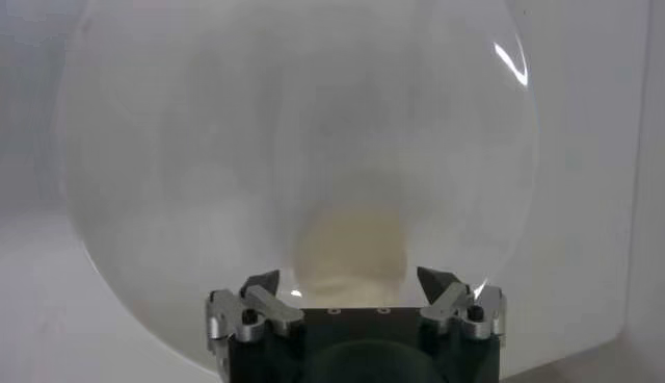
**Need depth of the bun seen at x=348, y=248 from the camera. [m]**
Maybe 0.254 meters.

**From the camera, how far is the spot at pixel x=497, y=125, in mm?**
Estimated at 273 millimeters.

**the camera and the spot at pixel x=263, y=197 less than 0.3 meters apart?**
yes

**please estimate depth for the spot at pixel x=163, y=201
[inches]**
8.1 inches.

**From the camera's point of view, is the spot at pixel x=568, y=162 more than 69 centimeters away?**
no

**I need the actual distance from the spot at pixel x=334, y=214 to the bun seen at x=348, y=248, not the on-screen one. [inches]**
It comes to 1.1 inches.

